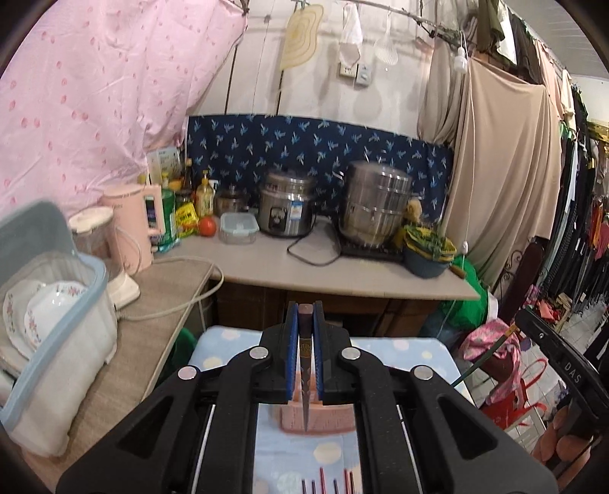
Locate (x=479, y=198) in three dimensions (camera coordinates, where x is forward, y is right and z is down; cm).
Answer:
(102.1, 96.8, -26.5)

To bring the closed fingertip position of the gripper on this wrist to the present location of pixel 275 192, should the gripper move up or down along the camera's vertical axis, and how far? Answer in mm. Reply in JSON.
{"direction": "up", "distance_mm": 251}

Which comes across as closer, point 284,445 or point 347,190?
point 284,445

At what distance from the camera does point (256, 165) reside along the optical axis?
3.750ft

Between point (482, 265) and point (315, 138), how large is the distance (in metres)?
1.312

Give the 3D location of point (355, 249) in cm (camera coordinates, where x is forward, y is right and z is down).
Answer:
(92.5, 20.0, 1.3)

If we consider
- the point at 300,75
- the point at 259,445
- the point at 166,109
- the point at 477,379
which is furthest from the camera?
the point at 477,379

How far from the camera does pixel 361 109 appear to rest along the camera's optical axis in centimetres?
110.2

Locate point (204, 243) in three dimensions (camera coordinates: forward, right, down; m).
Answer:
(0.852, -0.392, -0.011)

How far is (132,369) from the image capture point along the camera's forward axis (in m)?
0.314

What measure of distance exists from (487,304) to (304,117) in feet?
4.541

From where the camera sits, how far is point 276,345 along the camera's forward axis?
3.39 inches

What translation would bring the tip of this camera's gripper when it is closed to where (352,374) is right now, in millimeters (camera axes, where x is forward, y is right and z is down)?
(-59, 16, 10)

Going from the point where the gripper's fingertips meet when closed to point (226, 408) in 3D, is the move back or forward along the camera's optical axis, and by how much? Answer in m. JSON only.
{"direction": "back", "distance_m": 0.081}

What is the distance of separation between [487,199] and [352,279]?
0.983 meters

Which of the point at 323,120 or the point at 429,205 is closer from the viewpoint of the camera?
the point at 323,120

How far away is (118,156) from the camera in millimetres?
562

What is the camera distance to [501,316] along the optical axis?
1048 mm

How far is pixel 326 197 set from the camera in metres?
1.241

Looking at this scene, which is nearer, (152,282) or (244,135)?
(152,282)

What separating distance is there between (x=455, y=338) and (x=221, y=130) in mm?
1677

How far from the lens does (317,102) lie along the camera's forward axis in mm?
1081

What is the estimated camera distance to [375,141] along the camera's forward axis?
1.072 m

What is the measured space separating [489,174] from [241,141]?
1.352 meters

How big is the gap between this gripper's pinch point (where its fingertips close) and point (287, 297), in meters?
0.746

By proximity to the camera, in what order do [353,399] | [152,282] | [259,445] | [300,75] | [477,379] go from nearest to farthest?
[353,399]
[259,445]
[152,282]
[300,75]
[477,379]

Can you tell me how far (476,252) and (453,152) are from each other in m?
0.645
